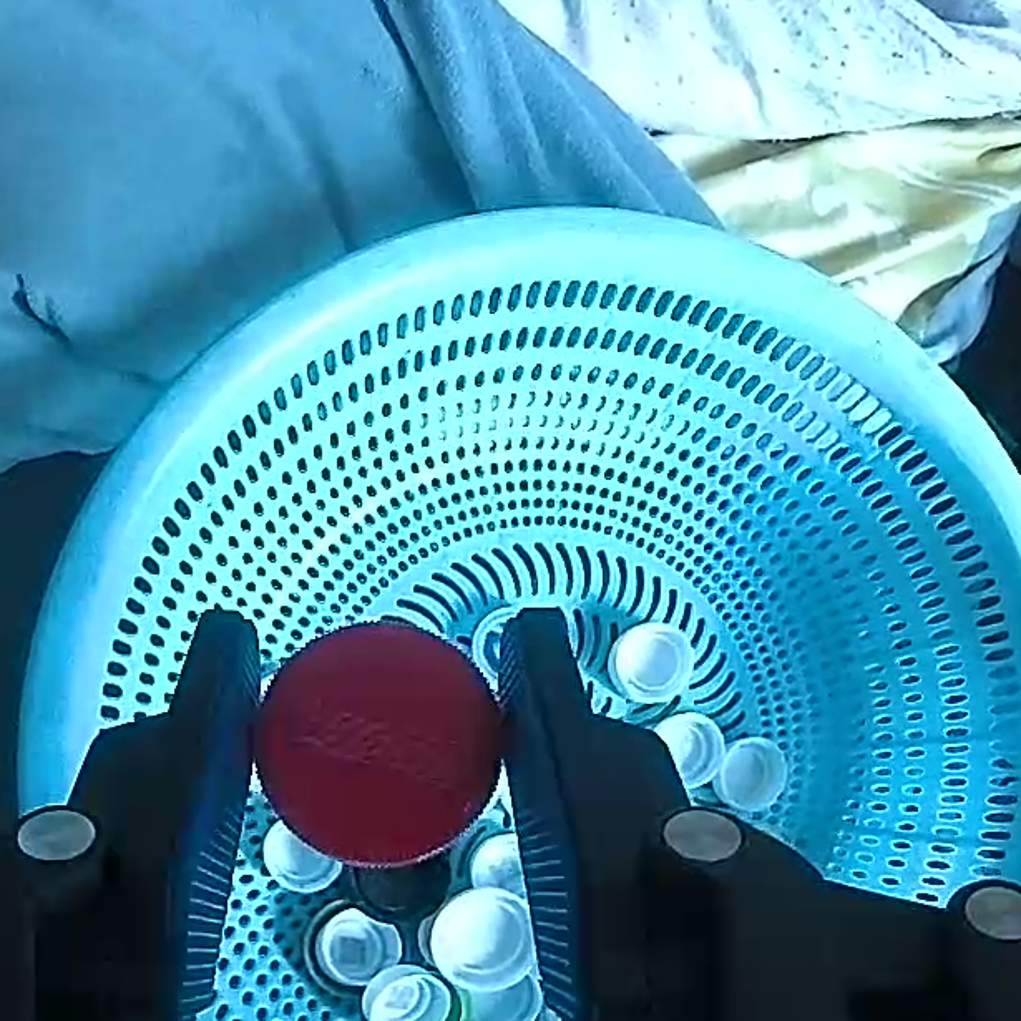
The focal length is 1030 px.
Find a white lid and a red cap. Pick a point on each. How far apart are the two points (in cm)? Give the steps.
White lid: at (478, 938), depth ≈ 34.8 cm
Red cap: at (377, 736), depth ≈ 11.0 cm
Gap in the image plane ≈ 17.6 cm
Depth gap = 34.8 - 11.0 = 23.8 cm
Straight-line distance = √(gap in the image plane² + depth gap²) = √(17.6² + 23.8²) = 29.6 cm
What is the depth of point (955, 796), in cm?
34.0
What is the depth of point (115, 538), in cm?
29.7
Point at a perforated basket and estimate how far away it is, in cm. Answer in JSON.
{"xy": [616, 422], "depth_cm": 42.4}
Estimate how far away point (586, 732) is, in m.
0.095
